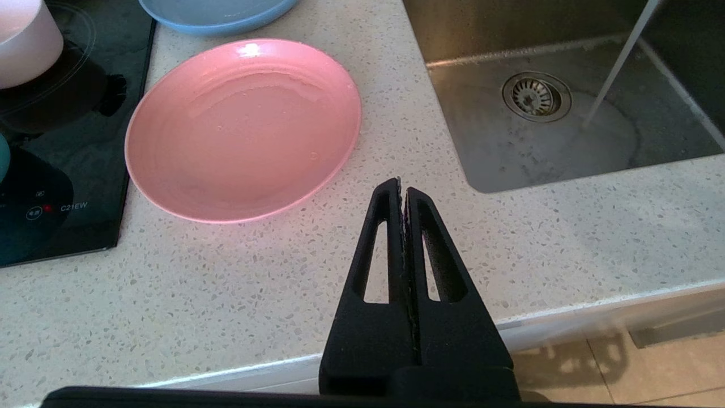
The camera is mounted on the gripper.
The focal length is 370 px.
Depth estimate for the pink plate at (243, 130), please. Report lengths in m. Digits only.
0.343
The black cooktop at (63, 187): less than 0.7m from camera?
Yes.
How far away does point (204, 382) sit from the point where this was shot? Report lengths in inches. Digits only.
9.9
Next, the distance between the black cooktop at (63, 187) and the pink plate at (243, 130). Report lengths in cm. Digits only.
16.6
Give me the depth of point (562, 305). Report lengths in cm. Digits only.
25.7
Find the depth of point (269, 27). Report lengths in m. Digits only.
0.418
